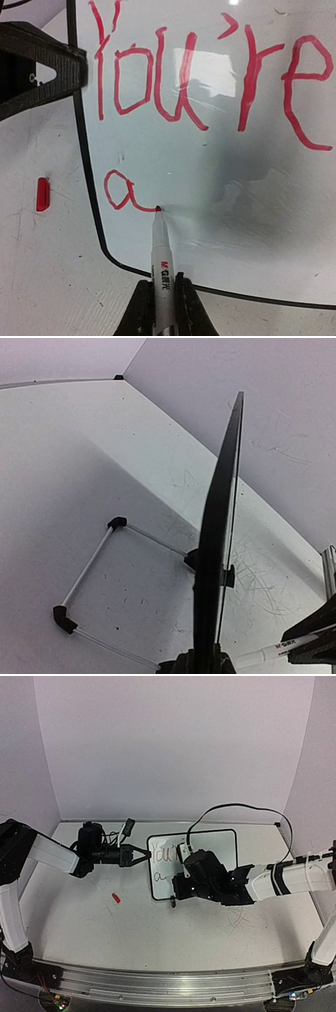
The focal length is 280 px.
* **fingertips → the white marker located at (x=267, y=657) (cm):** 10
